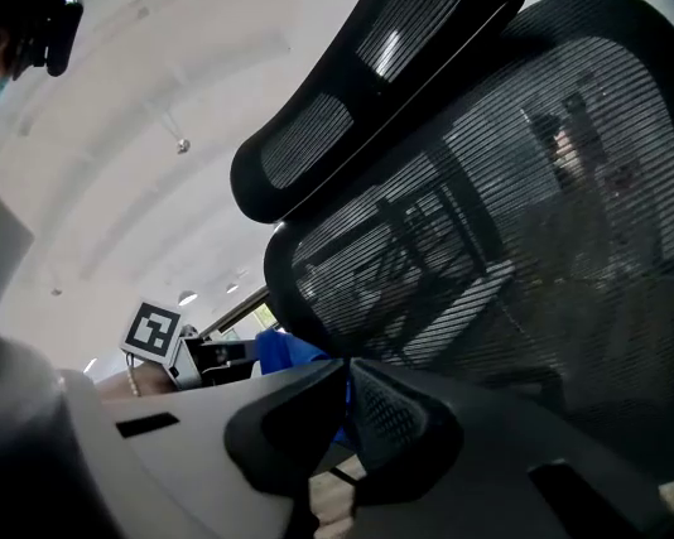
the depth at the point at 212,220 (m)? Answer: Around 4.227 m.
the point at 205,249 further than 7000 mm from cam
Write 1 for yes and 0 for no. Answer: 0
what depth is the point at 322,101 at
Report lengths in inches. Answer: Around 6.5 in.
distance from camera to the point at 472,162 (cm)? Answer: Around 11.3 cm.
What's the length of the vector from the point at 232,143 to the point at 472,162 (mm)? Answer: Around 3990 mm.
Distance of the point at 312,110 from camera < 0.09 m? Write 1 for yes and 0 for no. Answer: 0
